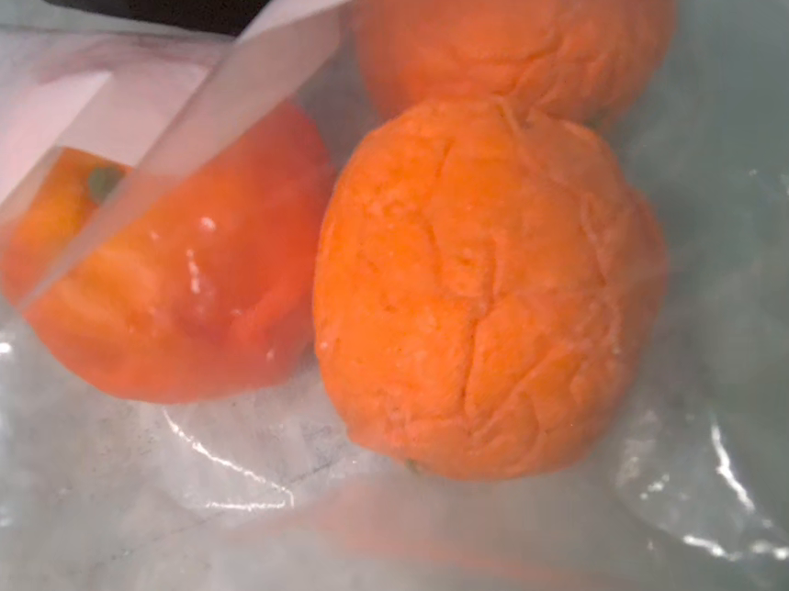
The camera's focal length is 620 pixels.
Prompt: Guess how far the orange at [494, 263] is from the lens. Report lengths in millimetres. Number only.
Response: 101

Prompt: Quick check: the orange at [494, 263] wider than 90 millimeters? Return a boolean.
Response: False

